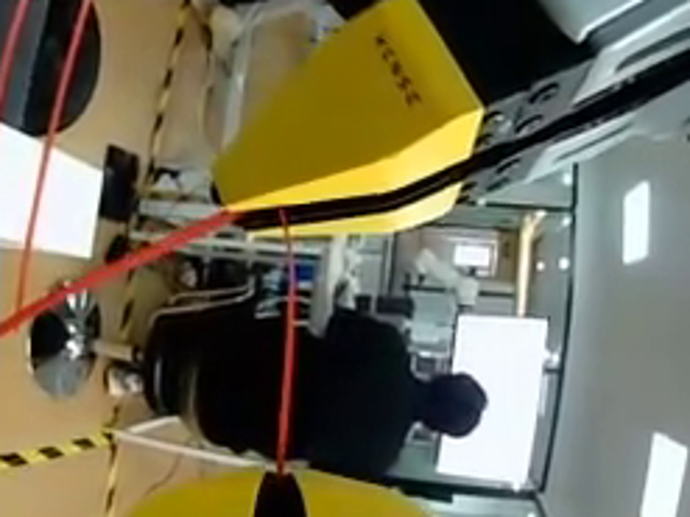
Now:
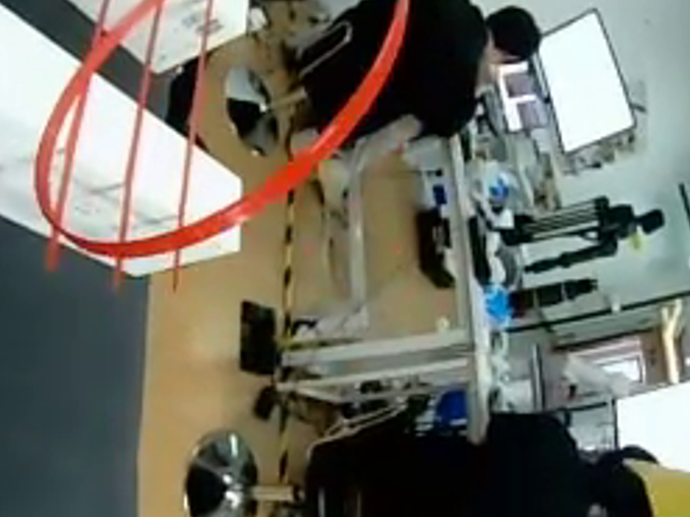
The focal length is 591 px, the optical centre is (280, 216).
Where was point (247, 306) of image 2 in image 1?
[112, 150]
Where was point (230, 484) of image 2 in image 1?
[73, 334]
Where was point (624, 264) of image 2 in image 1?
hidden
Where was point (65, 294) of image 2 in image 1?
out of view
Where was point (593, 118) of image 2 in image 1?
hidden
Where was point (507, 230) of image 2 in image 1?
hidden
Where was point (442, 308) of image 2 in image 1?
hidden
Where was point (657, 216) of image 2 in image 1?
hidden
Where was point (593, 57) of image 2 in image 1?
out of view
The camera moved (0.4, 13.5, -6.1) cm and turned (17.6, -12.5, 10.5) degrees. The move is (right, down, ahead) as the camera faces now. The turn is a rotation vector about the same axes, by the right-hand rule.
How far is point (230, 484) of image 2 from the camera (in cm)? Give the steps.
In image 1: (73, 334)
Lens distortion: too large to triangulate
Depth by eye ≈ 164.0 cm
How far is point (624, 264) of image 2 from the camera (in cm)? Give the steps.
In image 1: hidden, so can't triangulate
Depth by eye ≈ 479.6 cm
